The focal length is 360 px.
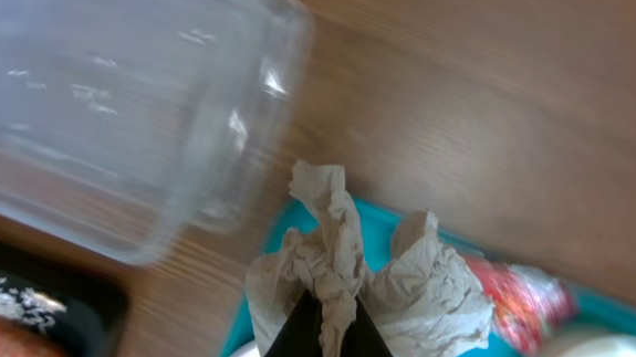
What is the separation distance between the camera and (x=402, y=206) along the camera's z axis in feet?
0.93

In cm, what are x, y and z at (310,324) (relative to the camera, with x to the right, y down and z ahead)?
(-0.2, 2.9, 7.2)

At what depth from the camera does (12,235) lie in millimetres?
323

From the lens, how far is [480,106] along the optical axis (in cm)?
27.1

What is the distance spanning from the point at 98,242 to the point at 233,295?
0.13 metres

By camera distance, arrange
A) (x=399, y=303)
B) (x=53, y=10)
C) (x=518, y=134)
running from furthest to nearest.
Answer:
(x=53, y=10) → (x=518, y=134) → (x=399, y=303)

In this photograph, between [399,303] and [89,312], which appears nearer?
[399,303]

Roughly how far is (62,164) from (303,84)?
216 millimetres

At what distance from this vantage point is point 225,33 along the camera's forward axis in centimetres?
28.3

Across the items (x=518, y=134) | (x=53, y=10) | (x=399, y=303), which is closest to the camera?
(x=399, y=303)

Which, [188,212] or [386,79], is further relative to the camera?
[188,212]

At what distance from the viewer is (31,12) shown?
0.30 metres

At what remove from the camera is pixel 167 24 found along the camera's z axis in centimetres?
28.7

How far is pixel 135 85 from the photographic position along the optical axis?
0.966 ft

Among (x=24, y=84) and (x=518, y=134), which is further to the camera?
(x=24, y=84)

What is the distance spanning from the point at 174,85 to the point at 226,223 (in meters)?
0.12

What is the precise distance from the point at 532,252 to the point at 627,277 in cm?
7.6

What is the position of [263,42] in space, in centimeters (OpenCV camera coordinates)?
(-4.2, -10.6, 28.1)

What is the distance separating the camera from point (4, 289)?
32.0 cm

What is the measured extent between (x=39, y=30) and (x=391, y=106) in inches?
11.52

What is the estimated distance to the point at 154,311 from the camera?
1.035ft

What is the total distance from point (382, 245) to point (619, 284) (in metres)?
0.19

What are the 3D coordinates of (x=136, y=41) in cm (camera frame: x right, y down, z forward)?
(-14.5, -11.0, 29.1)
